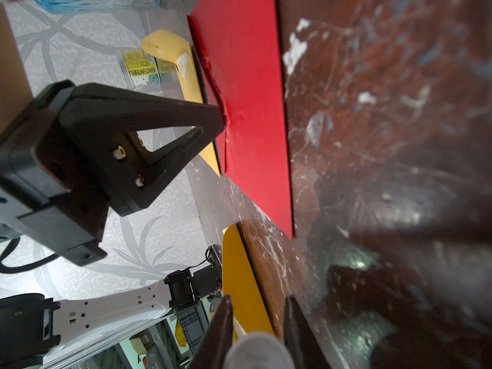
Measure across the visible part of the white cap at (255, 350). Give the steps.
True span ≈ 1.8 cm
Edge pixels: (229, 350), (287, 350)
Span in pixels = 287 - 229 = 58 px
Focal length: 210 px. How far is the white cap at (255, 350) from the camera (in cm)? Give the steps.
Distance from the camera = focal length · true span / span in pixels = 210 · 1.8 / 58 = 6.5 cm
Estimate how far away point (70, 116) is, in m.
0.099
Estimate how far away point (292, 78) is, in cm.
6.8
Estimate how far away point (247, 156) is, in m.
0.122
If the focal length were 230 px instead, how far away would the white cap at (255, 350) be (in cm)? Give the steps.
Distance from the camera = focal length · true span / span in pixels = 230 · 1.8 / 58 = 7.1 cm
